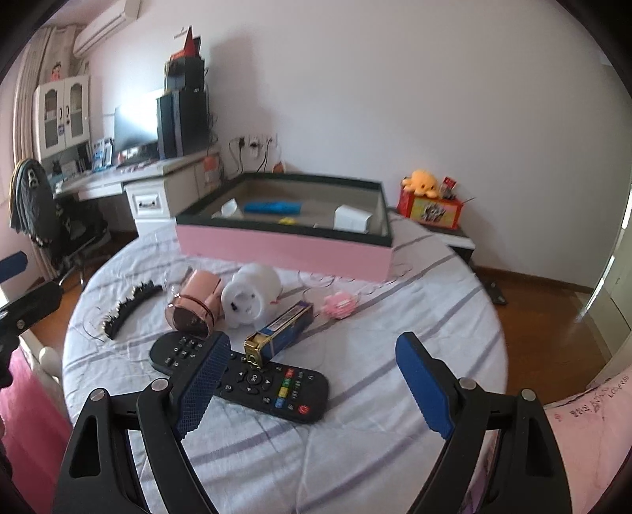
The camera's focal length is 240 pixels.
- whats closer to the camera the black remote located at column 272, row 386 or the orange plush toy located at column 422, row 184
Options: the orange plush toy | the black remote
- the black remote
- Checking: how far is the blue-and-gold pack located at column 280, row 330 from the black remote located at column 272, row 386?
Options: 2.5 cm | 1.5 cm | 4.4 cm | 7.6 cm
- 4.4 cm
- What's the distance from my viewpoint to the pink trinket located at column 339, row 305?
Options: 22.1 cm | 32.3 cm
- 22.1 cm
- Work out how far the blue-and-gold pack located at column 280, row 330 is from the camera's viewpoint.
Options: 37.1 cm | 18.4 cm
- 18.4 cm
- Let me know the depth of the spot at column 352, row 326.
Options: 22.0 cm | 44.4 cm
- 22.0 cm
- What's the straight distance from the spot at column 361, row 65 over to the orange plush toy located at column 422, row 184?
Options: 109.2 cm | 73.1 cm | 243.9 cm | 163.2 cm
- 73.1 cm
